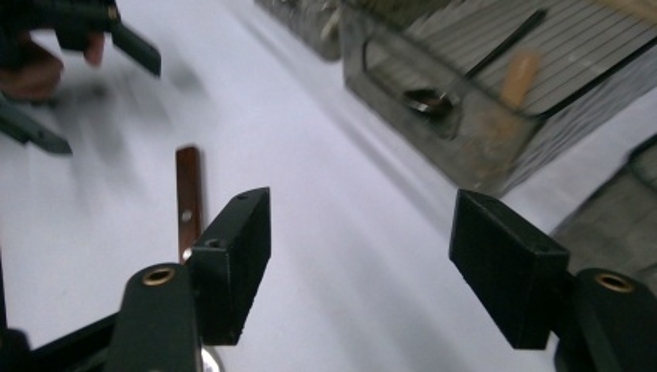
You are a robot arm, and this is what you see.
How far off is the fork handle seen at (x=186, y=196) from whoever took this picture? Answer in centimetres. 22.2 centimetres
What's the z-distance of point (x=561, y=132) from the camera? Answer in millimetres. 176 millimetres
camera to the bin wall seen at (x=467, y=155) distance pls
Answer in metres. 0.186 metres
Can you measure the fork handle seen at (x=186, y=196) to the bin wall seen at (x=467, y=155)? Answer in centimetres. 17.5 centimetres
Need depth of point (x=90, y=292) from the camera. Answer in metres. 0.202 metres
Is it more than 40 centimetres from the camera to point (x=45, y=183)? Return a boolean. False
